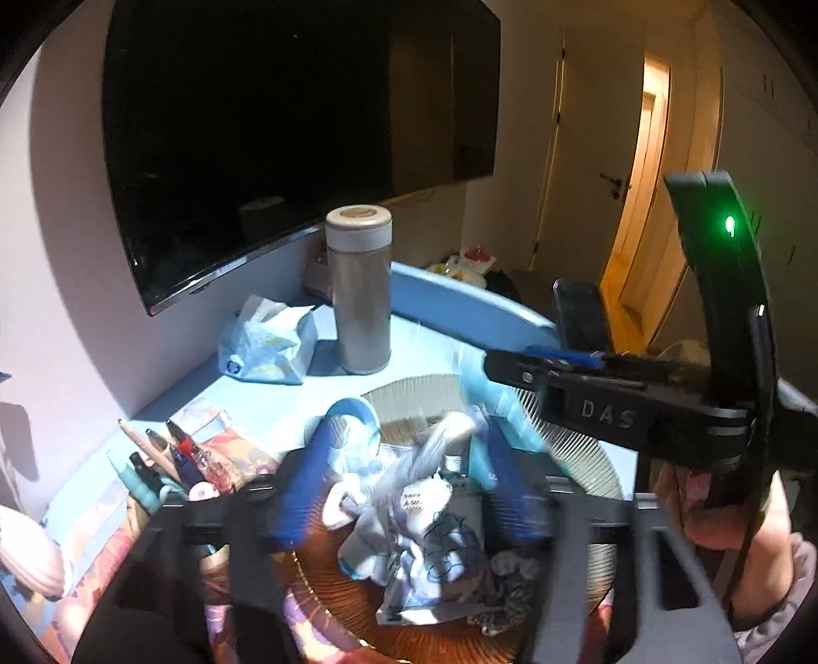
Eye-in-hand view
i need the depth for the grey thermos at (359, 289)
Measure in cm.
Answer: About 32.7 cm
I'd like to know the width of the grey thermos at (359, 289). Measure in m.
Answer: About 0.066 m
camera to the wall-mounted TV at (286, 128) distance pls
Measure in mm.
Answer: About 263 mm
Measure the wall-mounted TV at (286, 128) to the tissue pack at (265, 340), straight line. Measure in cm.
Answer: About 25.3 cm
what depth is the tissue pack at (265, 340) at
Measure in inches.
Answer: About 14.3 in
